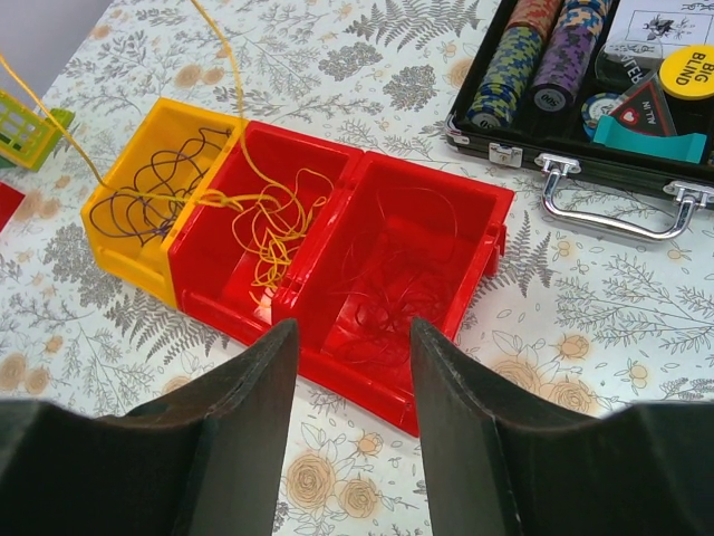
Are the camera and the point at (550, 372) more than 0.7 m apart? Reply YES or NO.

NO

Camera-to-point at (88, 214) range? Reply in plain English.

The z-distance from the camera to the point at (88, 214) is 0.409 m.

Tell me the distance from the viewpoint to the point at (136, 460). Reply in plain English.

The point at (136, 460) appears at a camera distance of 0.047 m.

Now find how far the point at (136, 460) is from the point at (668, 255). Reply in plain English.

The straight-line distance between the point at (668, 255) and the point at (136, 460) is 0.391 m.

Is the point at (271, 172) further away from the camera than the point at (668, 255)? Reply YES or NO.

YES

